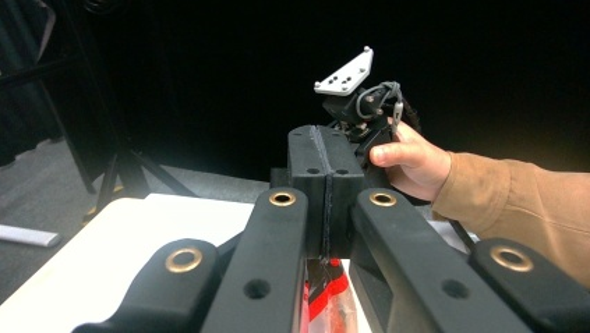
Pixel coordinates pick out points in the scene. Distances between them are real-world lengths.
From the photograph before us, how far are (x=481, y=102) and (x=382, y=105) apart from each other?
755 millimetres

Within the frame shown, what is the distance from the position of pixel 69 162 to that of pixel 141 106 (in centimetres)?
97.0

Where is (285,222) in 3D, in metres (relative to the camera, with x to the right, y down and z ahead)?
(-0.002, 0.013, 0.070)

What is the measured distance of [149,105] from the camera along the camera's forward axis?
128.6 cm

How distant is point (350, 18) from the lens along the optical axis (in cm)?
88.8

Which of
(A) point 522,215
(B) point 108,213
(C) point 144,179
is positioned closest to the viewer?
(A) point 522,215

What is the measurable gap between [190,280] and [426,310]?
0.128ft

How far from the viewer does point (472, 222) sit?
0.338 meters

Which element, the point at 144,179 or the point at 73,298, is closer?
the point at 73,298

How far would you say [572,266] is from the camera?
1.008 ft

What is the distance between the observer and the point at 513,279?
0.052m

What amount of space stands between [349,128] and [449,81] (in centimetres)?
71.8

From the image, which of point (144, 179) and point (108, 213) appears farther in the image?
point (144, 179)

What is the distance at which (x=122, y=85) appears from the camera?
1.273 m

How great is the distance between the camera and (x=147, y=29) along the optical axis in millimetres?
1111

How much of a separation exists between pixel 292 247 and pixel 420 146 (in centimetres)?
27.2

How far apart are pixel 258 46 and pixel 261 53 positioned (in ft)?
0.078

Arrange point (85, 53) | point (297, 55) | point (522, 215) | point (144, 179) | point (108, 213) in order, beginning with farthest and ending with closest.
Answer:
1. point (144, 179)
2. point (85, 53)
3. point (297, 55)
4. point (108, 213)
5. point (522, 215)

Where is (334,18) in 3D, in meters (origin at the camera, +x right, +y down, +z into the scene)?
(0.117, -0.443, 0.902)

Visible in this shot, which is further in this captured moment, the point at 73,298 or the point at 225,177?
the point at 225,177

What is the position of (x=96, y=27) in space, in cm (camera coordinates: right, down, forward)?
(-77.1, -54.3, 116.5)

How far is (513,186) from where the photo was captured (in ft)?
1.019

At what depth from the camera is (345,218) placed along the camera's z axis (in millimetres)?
92
